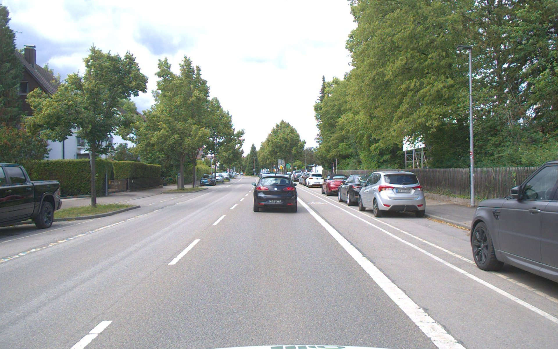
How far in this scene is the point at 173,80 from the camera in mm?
41027

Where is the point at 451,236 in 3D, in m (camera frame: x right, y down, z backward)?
(4.13, 1.53, -11.53)

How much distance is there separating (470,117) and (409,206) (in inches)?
323

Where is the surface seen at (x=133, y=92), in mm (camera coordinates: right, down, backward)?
(-6807, -3440, -21280)

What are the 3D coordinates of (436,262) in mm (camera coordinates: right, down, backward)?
(2675, 1514, -8206)

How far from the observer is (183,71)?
39.6 m

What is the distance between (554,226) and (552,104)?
44.8 ft

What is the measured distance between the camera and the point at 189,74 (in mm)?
40088

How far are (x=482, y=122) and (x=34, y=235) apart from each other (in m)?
16.8

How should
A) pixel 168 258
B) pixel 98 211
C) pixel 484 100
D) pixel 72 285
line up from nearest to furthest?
1. pixel 72 285
2. pixel 168 258
3. pixel 484 100
4. pixel 98 211

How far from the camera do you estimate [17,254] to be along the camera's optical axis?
31.5ft

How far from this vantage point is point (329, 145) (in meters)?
60.5

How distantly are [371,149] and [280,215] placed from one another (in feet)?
73.1

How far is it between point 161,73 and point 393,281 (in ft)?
122

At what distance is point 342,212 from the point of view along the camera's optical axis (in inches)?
730

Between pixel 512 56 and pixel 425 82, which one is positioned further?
pixel 425 82

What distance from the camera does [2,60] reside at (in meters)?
32.7

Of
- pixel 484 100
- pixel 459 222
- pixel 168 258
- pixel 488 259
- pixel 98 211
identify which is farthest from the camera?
pixel 98 211

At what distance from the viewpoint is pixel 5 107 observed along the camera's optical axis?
1222 inches

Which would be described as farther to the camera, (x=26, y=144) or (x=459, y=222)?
(x=26, y=144)

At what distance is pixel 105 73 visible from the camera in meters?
20.5

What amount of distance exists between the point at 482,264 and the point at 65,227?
12.6m

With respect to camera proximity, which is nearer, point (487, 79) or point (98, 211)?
point (98, 211)
